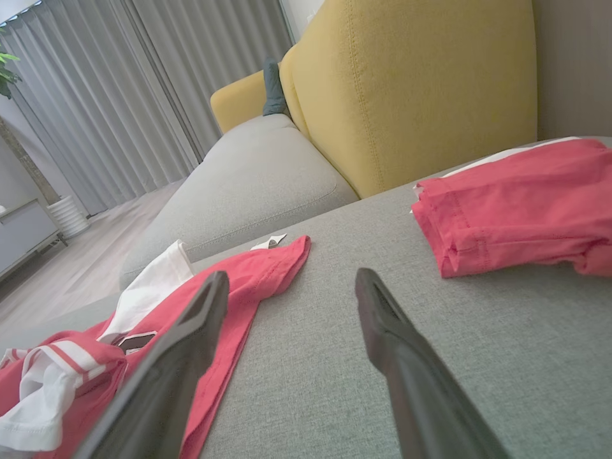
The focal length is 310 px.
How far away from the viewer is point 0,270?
2045 mm

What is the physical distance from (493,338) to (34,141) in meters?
4.47

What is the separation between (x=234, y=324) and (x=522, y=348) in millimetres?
203

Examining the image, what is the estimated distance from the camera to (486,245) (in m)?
0.21

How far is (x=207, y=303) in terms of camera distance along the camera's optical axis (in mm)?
88

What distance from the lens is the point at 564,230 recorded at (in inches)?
7.17

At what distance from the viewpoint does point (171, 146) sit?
11.746 ft

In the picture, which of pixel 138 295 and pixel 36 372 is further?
pixel 138 295

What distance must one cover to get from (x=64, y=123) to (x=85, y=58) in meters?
0.74

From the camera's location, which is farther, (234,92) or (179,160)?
(179,160)

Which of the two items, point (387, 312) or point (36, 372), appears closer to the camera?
point (387, 312)

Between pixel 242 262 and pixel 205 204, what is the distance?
0.46 meters

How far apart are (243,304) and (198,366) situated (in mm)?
199

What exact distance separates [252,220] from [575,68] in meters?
0.57

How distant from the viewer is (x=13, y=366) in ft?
0.74

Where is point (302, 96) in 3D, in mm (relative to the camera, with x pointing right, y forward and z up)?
(-16, 1273, 518)

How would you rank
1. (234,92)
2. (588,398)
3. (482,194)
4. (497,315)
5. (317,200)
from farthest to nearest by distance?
(234,92) → (317,200) → (482,194) → (497,315) → (588,398)

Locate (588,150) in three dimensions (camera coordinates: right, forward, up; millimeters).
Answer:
(220, 254, 62)

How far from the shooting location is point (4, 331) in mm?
1484

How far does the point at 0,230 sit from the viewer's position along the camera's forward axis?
2152 mm

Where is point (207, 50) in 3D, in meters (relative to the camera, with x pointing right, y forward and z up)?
(-1.016, 3.299, 1.842)

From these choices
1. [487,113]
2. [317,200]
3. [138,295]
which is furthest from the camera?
[317,200]

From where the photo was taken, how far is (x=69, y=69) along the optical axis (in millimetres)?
3183
